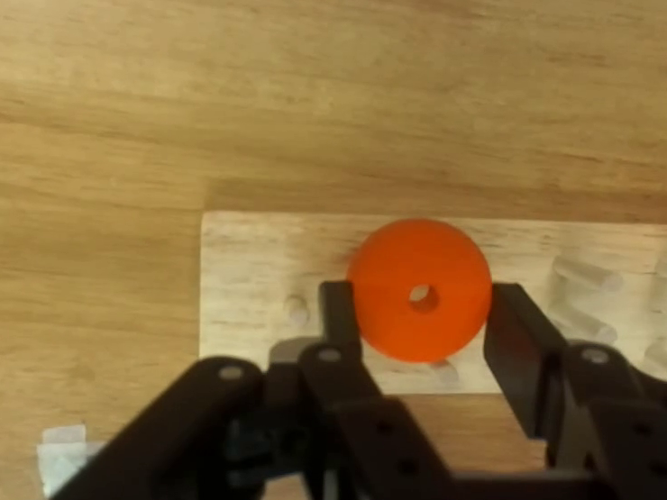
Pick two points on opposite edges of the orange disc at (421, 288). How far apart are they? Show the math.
True span ~ 3.6 cm
Edge pixels: (406, 219), (438, 360)
Span in the image = sqrt((438 - 406)**2 + (360 - 219)**2) = 145 px
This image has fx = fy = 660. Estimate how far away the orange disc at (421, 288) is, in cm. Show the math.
Depth = focal length * true span / span in the image = 660 * 3.6 / 145 = 16.4 cm
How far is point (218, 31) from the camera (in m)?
0.187
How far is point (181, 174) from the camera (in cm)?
19.2
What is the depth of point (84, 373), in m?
0.198
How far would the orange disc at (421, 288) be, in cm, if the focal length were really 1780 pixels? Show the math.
Depth = focal length * true span / span in the image = 1780 * 3.6 / 145 = 44.2 cm
